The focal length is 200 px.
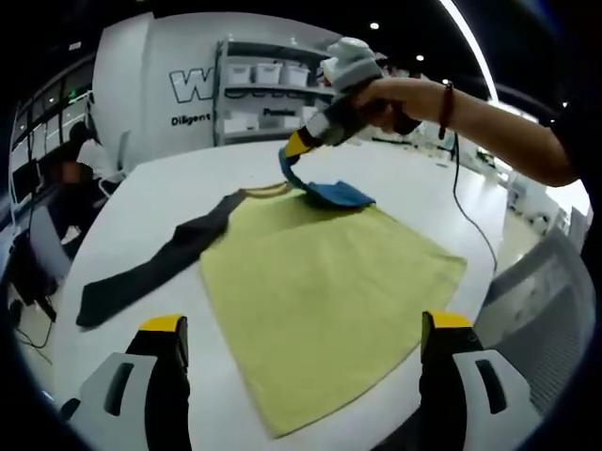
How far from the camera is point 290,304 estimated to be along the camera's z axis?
206 mm

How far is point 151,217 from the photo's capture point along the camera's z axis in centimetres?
33.4

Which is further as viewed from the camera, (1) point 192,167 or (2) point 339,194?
(1) point 192,167

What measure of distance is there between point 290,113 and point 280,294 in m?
3.05

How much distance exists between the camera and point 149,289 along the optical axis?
0.627 feet

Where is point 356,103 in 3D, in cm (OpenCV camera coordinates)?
(6.1, -14.6, 20.4)

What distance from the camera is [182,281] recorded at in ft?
0.70

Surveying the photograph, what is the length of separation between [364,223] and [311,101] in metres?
3.11

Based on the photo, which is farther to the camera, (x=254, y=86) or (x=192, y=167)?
(x=254, y=86)

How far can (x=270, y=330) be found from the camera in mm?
178

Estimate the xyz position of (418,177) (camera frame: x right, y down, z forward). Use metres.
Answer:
(0.468, -0.199, 0.719)

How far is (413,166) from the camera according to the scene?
885 millimetres

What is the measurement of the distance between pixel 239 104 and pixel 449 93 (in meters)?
2.75

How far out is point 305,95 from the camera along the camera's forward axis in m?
2.66

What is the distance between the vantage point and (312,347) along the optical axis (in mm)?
164

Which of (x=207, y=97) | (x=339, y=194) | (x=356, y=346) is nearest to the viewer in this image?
(x=356, y=346)

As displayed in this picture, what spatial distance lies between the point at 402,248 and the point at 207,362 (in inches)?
12.36
